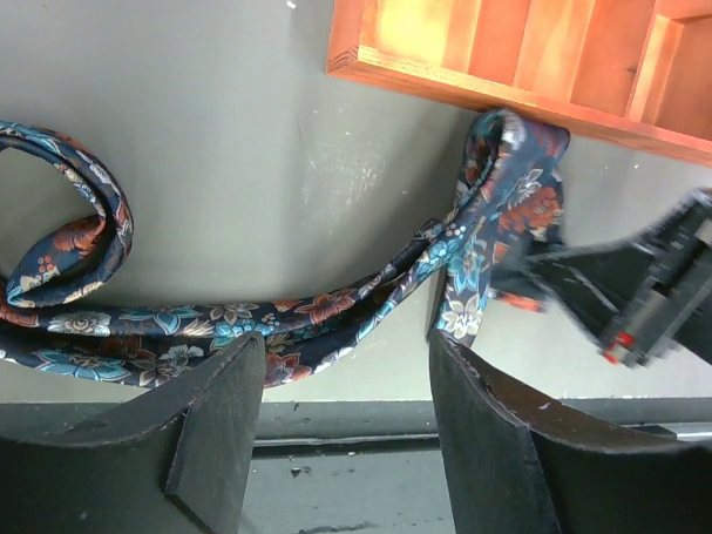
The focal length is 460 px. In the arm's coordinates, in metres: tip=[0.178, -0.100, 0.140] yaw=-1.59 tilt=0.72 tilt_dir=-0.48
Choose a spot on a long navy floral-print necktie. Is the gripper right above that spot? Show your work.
Long navy floral-print necktie: at (25, 319)
Going straight down, the gripper lands at: (266, 266)
Gap right in the image ≈ -0.116 m
Gap up in the image ≈ -0.009 m
Image right, in the arm's axes = (cos(yaw), sin(yaw)) = (cos(-1.59), sin(-1.59)) = (-0.019, -1.000)
Image up, in the arm's axes = (-sin(yaw), cos(yaw)) = (1.000, -0.019)
Move = gap right * image right + gap up * image up = -0.116 * (-0.019, -1.000) + (-0.009) * (1.000, -0.019) = (-0.007, 0.116) m
Target = tip + move = (0.178, -0.100) + (-0.007, 0.116) = (0.171, 0.016) m
Length of the move = sqrt((-0.007)^2 + 0.116^2) = 0.116 m
Lined up (within 0.02 m)? 0.116 >= 0.02, so no
